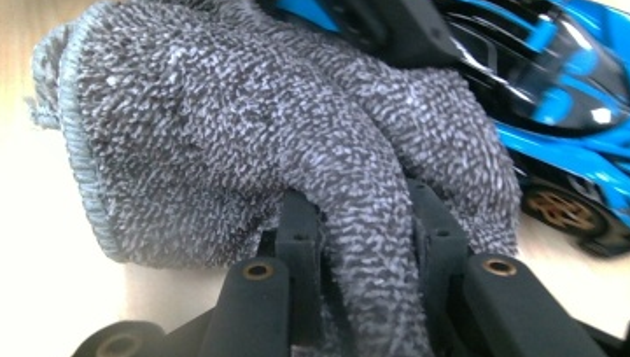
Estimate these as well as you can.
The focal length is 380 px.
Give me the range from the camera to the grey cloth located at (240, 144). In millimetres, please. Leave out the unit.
83
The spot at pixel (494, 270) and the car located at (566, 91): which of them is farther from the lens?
car located at (566, 91)
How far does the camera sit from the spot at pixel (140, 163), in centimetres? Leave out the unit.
8.3
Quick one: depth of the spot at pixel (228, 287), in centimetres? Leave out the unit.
6.4
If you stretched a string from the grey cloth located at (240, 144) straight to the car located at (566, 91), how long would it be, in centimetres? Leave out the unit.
8.9
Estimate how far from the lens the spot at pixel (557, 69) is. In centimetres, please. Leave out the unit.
10.4
